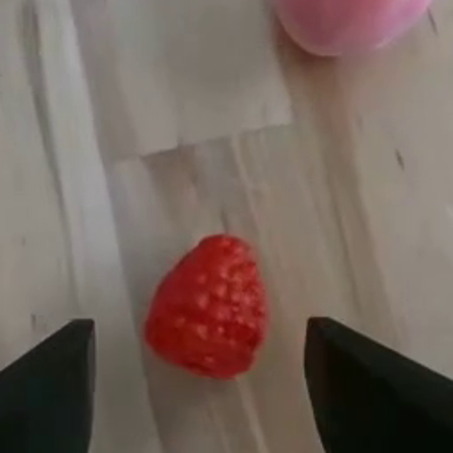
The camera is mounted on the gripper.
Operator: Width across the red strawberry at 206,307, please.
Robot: 1 in
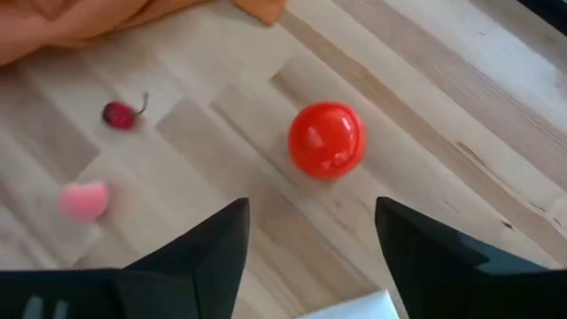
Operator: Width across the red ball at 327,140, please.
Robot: 2 in
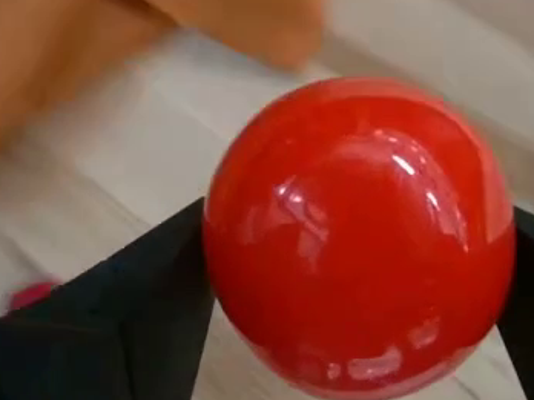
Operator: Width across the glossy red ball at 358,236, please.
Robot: 2 in
